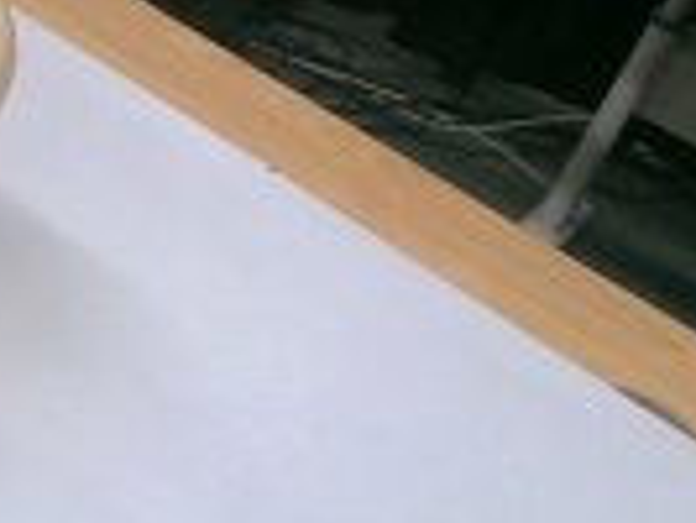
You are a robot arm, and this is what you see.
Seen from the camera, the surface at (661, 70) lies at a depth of 1.69 m.
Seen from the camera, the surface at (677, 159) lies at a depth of 1.95 m.
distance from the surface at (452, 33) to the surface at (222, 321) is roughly 1.93 m
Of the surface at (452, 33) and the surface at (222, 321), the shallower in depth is the surface at (222, 321).
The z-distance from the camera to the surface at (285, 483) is 0.31 m.
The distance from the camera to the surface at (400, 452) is 0.34 m.
